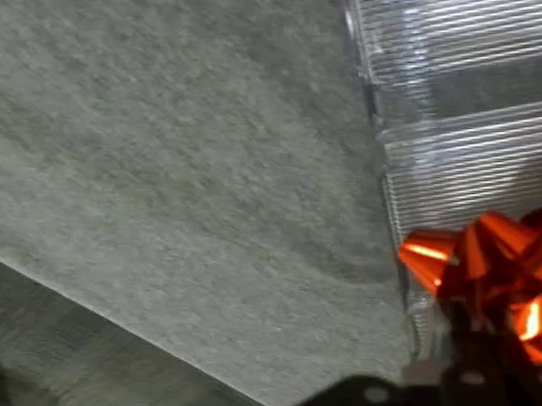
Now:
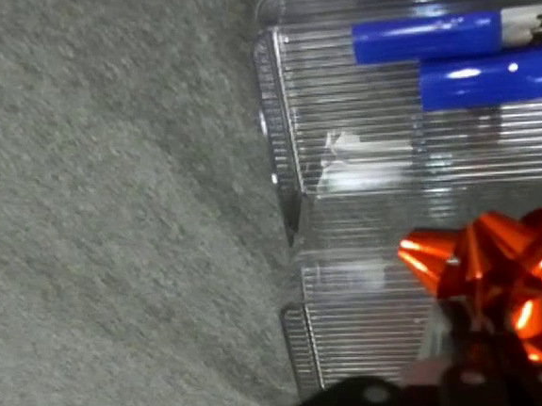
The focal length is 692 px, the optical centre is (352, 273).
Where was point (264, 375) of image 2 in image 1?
[339, 252]
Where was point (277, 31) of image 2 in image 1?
out of view
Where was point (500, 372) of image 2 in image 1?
on the gripper
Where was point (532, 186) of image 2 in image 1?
out of view
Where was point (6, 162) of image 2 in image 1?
[116, 86]
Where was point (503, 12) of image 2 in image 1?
out of view
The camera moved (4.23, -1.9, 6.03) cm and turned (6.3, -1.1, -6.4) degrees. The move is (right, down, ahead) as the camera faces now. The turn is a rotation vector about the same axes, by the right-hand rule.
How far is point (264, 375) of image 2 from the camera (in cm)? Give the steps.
Match in image 1: (339, 252)
Lens distortion: small
Corrected for the turn = (339, 252) rotated by (-6.3, 1.1, 6.4) degrees = (350, 327)
Parallax in x = 350 − 264 = 86 px
Pixels from centre = 350 − 352 = -2 px
Depth = (focal length × move right − pixels from centre × move ahead) / parallax = (692 × 4.23 − (-2) × 6.03) / 86 = (2927.16 − (-12.06)) / 86 = 2939.22 / 86 = 34.2 cm
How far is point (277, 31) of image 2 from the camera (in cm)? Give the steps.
Match in image 1: out of view, so can't triangulate
Depth ≈ 23.4 cm
